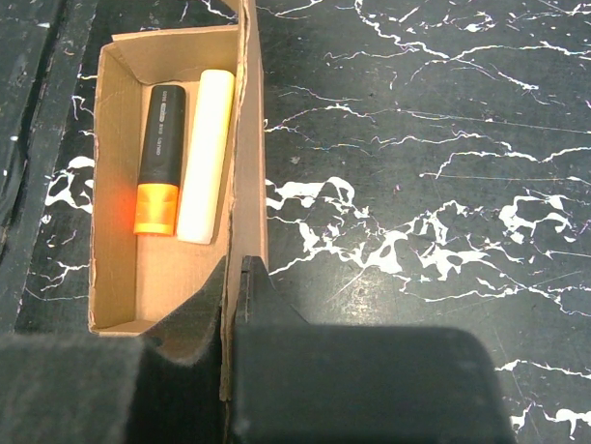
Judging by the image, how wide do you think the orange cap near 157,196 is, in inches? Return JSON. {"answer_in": 1.0}
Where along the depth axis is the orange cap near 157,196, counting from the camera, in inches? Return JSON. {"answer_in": 10.7}
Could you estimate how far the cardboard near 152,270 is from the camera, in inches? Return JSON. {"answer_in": 11.0}
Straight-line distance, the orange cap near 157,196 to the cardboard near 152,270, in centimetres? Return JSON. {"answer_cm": 4.9}
